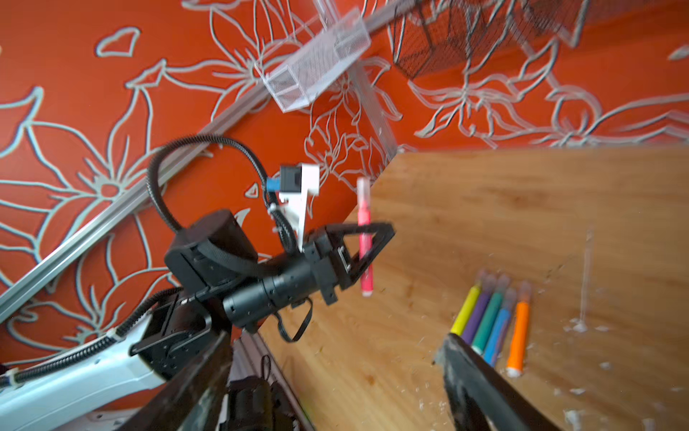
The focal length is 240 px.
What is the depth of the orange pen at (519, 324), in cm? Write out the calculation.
Physical size: about 13.5 cm
Opposite edges: (513, 377), (525, 281)
Size in pixels = sqrt((525 - 513)^2 + (377 - 281)^2) = 97 px
Distance from the camera = focal length * physical size / size in pixels = 240 * 13.5 / 97 = 33.4 cm
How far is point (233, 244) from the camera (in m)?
0.248
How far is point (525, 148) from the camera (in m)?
0.582
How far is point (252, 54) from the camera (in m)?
0.602
